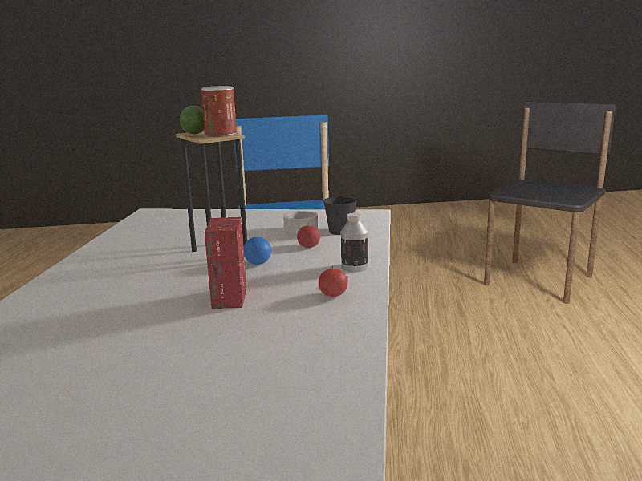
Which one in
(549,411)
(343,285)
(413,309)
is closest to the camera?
(343,285)

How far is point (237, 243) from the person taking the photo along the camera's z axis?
115.3cm

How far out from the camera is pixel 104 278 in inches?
53.92

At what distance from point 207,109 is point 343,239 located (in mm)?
427

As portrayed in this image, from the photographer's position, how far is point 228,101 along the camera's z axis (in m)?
1.357

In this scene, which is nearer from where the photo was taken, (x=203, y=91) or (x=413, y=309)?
(x=203, y=91)

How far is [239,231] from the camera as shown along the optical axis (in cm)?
119.1

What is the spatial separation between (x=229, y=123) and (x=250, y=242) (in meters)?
0.278

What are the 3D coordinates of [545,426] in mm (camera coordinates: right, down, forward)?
(699, 582, 1863)

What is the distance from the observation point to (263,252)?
1394mm

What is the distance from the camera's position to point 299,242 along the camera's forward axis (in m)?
1.520

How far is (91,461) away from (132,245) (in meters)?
0.896

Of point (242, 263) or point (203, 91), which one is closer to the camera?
point (242, 263)

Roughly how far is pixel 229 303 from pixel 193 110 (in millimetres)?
489

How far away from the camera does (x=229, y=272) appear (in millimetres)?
1171

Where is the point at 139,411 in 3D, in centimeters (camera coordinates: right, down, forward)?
(-26.3, 24.8, 86.5)

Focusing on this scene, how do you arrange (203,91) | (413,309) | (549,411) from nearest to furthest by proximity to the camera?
(203,91)
(549,411)
(413,309)

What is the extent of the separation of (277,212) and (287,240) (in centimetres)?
29.5

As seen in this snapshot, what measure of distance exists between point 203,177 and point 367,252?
41.4 cm

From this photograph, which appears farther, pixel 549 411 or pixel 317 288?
pixel 549 411

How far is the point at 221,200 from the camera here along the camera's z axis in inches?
60.58

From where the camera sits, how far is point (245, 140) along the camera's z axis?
264.5 cm

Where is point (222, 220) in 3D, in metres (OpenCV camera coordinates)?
(-0.200, -0.042, 1.217)
